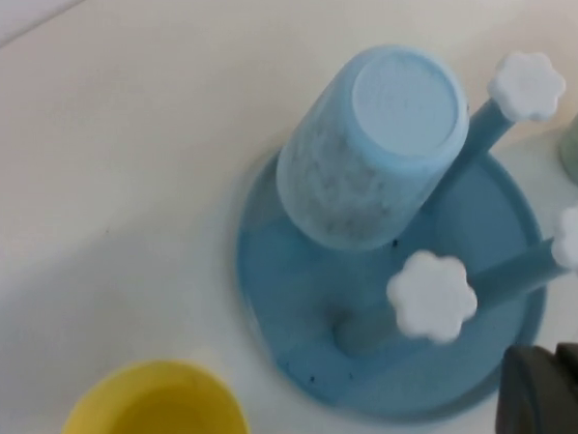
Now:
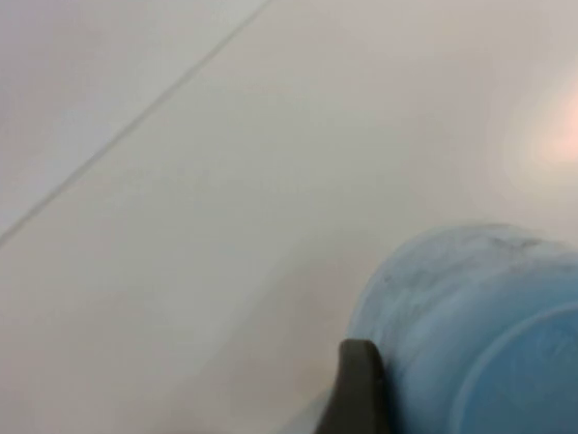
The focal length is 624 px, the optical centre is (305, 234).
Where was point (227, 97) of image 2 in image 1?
out of view
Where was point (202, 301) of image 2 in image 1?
[402, 29]
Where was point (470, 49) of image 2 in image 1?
out of view
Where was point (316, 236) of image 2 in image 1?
[531, 2]
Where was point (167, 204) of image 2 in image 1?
out of view
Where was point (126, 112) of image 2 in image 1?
out of view
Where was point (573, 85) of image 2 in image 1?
out of view
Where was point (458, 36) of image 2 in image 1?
out of view
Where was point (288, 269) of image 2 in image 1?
[495, 24]
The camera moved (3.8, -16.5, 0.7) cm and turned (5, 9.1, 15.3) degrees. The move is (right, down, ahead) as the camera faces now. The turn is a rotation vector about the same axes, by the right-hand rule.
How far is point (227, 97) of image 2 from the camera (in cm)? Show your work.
Match in image 1: out of view, so can't triangulate
Depth ≈ 55.0 cm
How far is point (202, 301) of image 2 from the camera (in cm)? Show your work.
Match in image 1: (402, 29)
Lens distortion: small
With the camera's turn undone = (402, 29) rotated by (-5, -9.1, -15.3) degrees = (254, 84)
Shift in y = 84 - 301 = -217 px
Pixels from centre = 84 - 234 = -150 px
Depth = (focal length × move down - pixels from centre × move ahead) / shift = (624 × (-16.5) - (-150) × 0.7) / (-217) = (-10296 - (-105)) / (-217) = -10191 / (-217) = 47.0 cm
